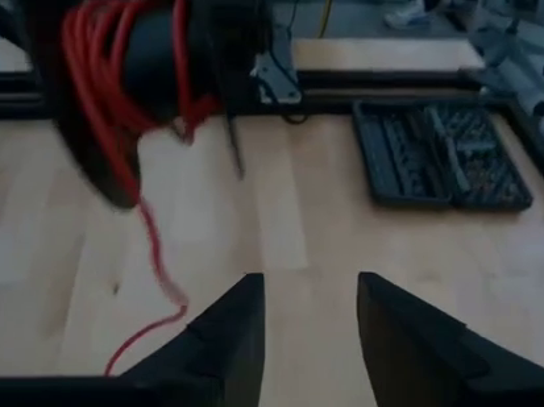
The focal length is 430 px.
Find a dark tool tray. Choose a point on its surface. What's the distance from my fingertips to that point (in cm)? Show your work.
Where the fingertips would meet: pixel (313, 291), depth ≈ 10.9 cm
Dark tool tray: pixel (439, 163), depth ≈ 48.4 cm
Forward = object depth - fingertip depth = 48.4 - 10.9 = 37.5 cm
Right of the fingertips ≈ 17.9 cm
Down from the fingertips ≈ -8.0 cm
Total distance = √(forward² + right² + down²) = √(37.5² + 17.9² + (-8.0)²) = 42.3 cm
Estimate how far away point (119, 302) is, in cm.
37.4
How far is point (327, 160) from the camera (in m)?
0.502
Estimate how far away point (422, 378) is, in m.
0.070
